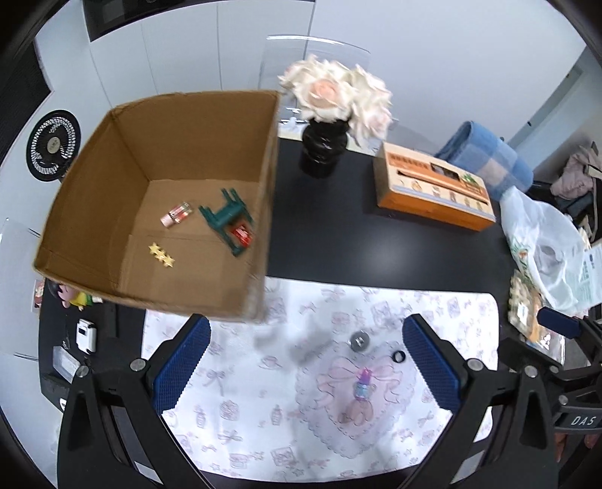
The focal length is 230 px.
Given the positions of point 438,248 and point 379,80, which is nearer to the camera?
point 379,80

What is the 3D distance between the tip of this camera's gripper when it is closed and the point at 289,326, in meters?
0.24

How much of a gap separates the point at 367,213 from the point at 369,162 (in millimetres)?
145

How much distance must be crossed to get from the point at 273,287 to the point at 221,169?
23.1 cm

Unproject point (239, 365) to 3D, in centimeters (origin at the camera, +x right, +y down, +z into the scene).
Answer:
(-10.4, 18.4, 32.1)

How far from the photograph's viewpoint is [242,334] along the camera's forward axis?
0.34m

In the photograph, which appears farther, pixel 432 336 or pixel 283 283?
pixel 283 283

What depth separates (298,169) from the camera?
46.4 centimetres

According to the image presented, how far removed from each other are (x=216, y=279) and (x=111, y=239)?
21.4 centimetres

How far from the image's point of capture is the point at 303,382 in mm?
326

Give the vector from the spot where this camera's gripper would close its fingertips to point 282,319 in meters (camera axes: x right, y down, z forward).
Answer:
(-0.037, 0.078, 0.227)

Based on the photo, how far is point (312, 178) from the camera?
0.46 metres

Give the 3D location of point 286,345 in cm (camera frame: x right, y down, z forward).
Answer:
(-3.0, 15.3, 34.4)

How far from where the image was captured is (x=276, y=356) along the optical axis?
33.6 cm

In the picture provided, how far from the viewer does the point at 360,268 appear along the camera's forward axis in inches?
16.04

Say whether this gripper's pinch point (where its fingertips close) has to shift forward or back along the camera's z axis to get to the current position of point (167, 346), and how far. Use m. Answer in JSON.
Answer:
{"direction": "back", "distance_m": 0.054}

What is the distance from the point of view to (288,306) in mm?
366

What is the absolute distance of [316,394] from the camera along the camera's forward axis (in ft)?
1.05

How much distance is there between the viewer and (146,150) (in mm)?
315

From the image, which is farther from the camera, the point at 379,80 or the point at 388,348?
the point at 388,348

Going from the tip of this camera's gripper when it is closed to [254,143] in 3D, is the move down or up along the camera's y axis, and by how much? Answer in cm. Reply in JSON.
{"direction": "up", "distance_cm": 19.7}

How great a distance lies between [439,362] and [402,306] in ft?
1.15

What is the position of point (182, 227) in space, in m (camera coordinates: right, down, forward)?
(-0.220, -0.039, 0.372)

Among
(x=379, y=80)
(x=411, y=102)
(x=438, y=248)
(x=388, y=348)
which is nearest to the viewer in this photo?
(x=379, y=80)

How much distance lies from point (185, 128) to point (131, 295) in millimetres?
294

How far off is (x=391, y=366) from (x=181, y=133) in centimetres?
52.5

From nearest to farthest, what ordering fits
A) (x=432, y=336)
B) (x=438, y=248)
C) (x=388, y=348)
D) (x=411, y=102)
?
(x=432, y=336) < (x=388, y=348) < (x=438, y=248) < (x=411, y=102)
